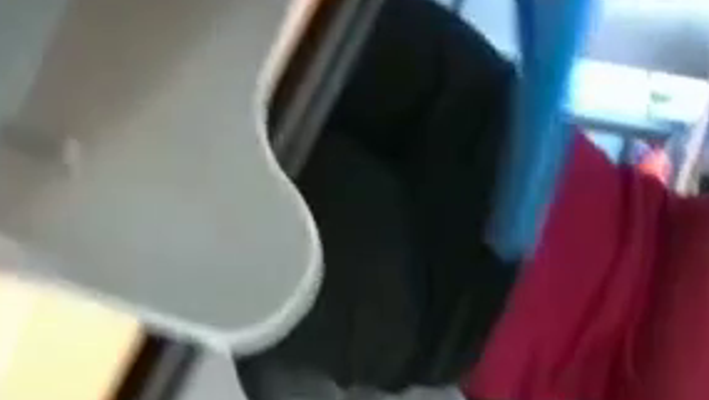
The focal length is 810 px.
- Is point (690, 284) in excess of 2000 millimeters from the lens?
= no
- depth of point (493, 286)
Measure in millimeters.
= 714
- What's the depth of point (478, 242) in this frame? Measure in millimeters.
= 701
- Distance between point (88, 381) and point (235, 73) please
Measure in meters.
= 0.115
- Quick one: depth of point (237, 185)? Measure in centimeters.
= 15.7
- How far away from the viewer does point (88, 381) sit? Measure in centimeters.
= 23.0
